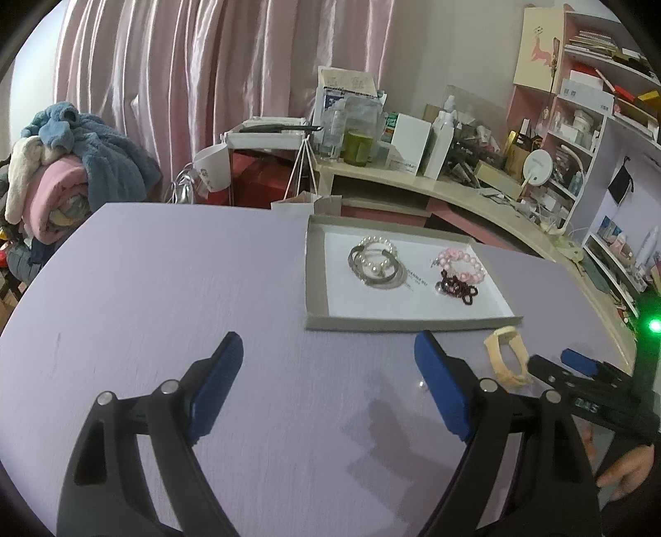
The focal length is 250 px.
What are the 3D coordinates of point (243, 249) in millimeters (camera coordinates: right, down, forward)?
(-118, -28, 335)

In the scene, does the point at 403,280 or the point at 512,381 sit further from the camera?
the point at 403,280

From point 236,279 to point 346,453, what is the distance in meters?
0.22

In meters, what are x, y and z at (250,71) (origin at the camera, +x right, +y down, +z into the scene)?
(-0.307, -0.768, 0.723)

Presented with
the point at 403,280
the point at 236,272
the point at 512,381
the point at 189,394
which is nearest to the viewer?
the point at 189,394

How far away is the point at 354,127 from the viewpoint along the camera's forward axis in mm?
673

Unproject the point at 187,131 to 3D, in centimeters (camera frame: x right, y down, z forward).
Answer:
(-58.6, -57.2, 81.5)

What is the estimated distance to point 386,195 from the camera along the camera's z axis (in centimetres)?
78.6

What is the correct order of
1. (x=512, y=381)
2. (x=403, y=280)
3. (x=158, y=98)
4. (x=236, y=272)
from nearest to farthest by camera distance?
1. (x=512, y=381)
2. (x=236, y=272)
3. (x=403, y=280)
4. (x=158, y=98)

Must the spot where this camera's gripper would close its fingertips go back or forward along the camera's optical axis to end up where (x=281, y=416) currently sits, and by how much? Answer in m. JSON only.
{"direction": "forward", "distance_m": 0.052}

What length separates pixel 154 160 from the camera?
2.810ft

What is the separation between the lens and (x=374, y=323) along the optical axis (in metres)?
0.25

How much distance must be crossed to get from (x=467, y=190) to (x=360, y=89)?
51.5 centimetres

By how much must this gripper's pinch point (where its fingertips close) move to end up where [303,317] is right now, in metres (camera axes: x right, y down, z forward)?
(-0.027, 0.016, 0.136)

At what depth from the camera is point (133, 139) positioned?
776 millimetres

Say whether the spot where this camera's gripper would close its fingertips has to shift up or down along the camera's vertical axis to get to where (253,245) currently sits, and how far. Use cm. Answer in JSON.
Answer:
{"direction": "up", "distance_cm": 6.8}

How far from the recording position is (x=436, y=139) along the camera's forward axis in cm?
69.8

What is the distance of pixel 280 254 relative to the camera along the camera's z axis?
0.34 meters

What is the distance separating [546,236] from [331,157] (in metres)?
0.81

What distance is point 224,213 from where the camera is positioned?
1.306ft

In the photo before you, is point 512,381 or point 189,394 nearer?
point 189,394

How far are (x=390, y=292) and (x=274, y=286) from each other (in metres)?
0.14

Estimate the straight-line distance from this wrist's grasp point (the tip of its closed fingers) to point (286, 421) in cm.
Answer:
10.9

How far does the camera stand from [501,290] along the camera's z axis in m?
0.33

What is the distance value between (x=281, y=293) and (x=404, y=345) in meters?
0.15

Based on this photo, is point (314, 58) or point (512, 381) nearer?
point (512, 381)

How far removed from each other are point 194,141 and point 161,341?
0.93 m
